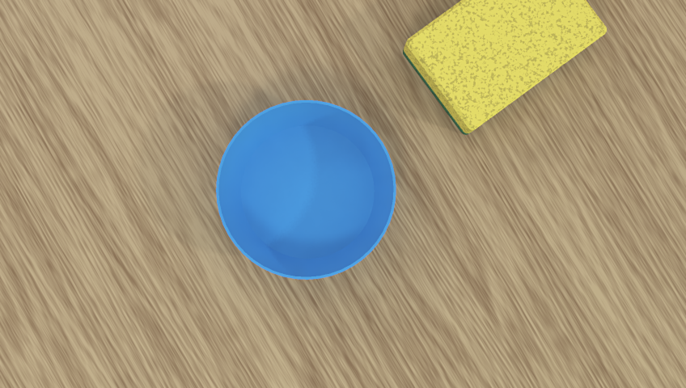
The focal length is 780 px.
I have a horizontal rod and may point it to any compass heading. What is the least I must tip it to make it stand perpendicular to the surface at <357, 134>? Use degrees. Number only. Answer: 19
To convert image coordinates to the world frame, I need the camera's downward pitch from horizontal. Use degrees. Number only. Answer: 87
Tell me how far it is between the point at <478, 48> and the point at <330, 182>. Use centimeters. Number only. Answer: 11.7
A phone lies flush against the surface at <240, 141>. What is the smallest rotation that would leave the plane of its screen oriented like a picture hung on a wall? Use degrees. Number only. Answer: 17
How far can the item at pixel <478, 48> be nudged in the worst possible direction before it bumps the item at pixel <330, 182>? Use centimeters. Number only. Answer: 4.6
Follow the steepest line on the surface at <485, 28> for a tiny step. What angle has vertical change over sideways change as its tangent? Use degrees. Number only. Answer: 0
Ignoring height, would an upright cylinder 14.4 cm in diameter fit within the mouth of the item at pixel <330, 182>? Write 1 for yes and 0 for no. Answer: 0
